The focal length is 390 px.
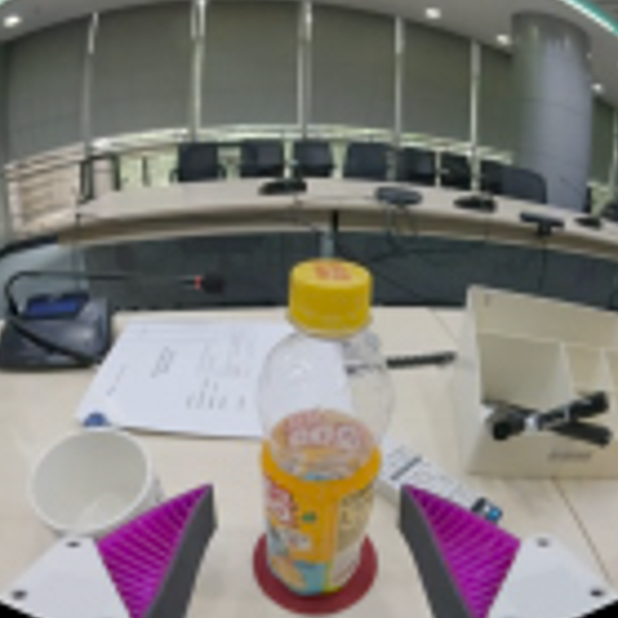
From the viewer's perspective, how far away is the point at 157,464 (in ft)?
1.03

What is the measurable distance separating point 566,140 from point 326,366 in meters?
4.52

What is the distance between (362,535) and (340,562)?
0.02m

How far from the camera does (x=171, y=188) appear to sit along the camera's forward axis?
2.09m

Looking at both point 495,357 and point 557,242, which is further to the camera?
point 557,242

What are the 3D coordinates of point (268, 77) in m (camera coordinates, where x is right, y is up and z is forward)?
(-0.507, 3.022, 4.379)

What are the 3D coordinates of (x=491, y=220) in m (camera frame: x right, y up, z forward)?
(0.814, 0.415, 1.583)

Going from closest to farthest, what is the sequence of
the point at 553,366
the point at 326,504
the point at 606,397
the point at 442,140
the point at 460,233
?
1. the point at 326,504
2. the point at 606,397
3. the point at 553,366
4. the point at 460,233
5. the point at 442,140

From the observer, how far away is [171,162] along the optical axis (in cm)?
449.6

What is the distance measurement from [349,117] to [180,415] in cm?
534.6

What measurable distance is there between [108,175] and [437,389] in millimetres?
5052

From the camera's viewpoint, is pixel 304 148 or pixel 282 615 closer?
pixel 282 615

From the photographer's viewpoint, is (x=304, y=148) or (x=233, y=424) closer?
(x=233, y=424)

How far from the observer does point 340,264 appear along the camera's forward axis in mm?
148

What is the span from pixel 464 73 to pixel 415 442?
642.4cm

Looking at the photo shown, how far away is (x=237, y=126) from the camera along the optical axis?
456.9 centimetres

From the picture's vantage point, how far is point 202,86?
4197 mm

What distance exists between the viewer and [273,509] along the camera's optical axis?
0.17 meters

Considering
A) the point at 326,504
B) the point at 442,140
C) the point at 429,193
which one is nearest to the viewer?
the point at 326,504

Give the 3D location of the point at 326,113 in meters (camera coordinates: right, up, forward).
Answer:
(0.240, 2.667, 4.800)

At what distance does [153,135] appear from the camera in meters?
4.28

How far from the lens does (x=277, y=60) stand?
429.2cm

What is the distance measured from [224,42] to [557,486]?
533.8 centimetres
